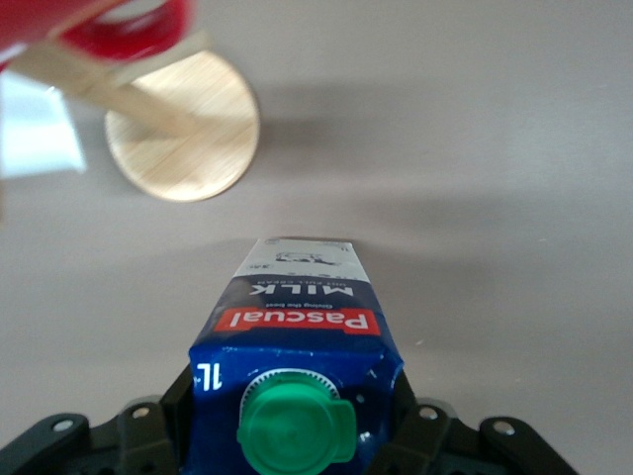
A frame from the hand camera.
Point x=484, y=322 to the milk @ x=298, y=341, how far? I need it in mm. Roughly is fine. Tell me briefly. Point x=484, y=322 and the milk @ x=298, y=341 are 286 mm apart.
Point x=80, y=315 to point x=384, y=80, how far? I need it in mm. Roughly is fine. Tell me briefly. Point x=80, y=315 and point x=384, y=80 are 342 mm apart.
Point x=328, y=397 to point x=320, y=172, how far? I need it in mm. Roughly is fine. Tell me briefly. Point x=328, y=397 and point x=320, y=172 are 245 mm apart.
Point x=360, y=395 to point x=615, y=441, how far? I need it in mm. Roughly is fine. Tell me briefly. Point x=360, y=395 and point x=615, y=441 are 404 mm apart.
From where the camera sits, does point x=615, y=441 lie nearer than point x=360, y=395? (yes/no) No.
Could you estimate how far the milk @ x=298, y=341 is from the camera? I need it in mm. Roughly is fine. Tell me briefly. The camera sees the milk @ x=298, y=341 at a depth of 121 mm.
